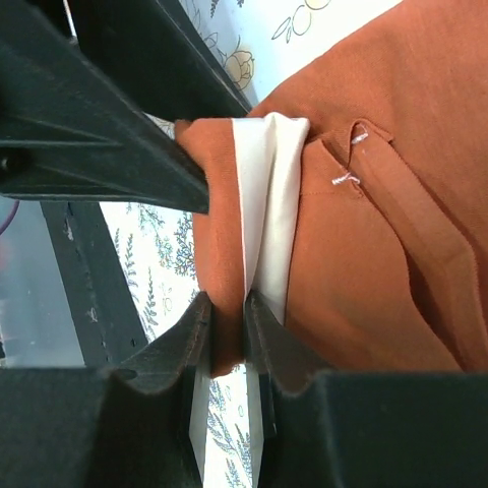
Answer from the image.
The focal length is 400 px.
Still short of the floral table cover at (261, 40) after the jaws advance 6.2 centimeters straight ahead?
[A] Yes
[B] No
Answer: A
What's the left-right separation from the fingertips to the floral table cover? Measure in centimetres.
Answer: right by 1.2 centimeters
